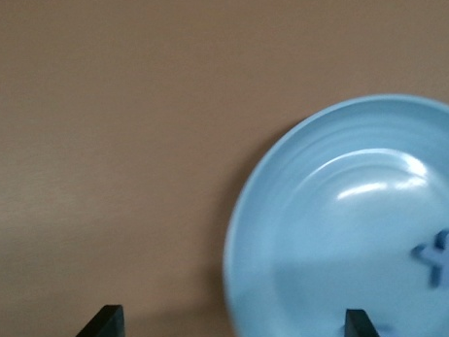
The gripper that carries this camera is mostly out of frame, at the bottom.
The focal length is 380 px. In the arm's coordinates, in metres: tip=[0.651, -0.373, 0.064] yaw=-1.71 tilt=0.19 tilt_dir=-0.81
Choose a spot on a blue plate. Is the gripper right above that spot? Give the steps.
Blue plate: at (358, 189)
Where the gripper would land: (230, 301)
Error right in the picture ≈ 0.082 m
Error up in the picture ≈ 0.061 m
Picture right, in the arm's axes = (cos(yaw), sin(yaw)) = (cos(-1.71), sin(-1.71)) = (-0.139, -0.990)
Picture up, in the arm's axes = (-sin(yaw), cos(yaw)) = (0.990, -0.139)
Move = error right * picture right + error up * picture up = 0.082 * (-0.139, -0.990) + 0.061 * (0.990, -0.139) = (0.049, -0.090) m
Target = tip + move = (0.651, -0.373) + (0.049, -0.090) = (0.700, -0.463) m
Distance to move = sqrt(0.049^2 + (-0.090)^2) = 0.102 m
Lined up (within 0.02 m)? 0.102 >= 0.02, so no
